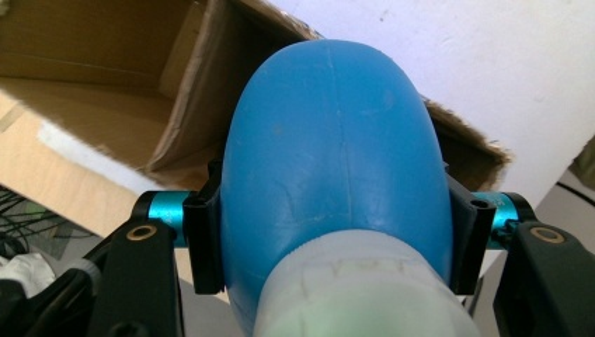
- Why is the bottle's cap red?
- The cap isn't red; it's whitish.
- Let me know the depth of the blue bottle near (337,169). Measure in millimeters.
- Approximately 72 millimeters.
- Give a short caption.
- Gripper holding a blue bottle above cardboard
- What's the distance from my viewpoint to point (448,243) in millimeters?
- Approximately 79 millimeters.
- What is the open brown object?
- a cardboard box
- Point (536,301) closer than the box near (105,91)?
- Yes.
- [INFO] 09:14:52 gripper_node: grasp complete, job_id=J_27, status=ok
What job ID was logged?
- J_27
